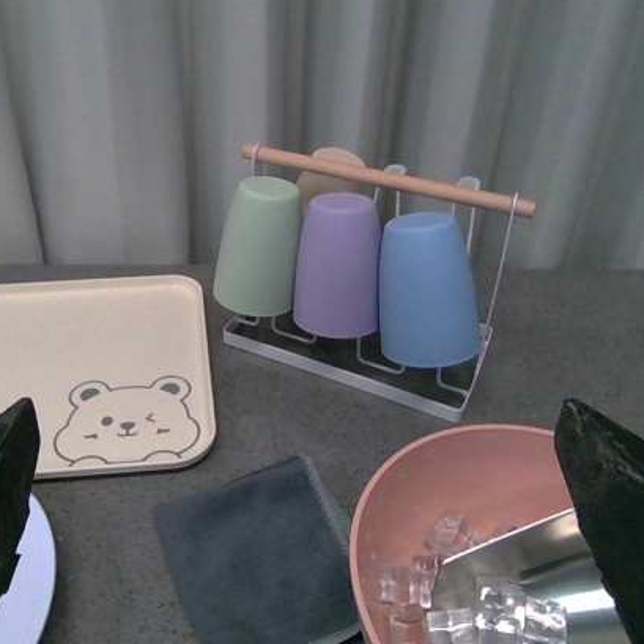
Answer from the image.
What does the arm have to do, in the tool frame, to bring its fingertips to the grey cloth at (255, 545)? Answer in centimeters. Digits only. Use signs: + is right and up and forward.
(+0.6, -28.5, +18.6)
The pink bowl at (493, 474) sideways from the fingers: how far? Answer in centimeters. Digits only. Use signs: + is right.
+14.9
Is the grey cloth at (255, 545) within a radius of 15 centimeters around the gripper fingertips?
No.
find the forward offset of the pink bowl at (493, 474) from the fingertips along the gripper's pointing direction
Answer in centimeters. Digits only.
19.1
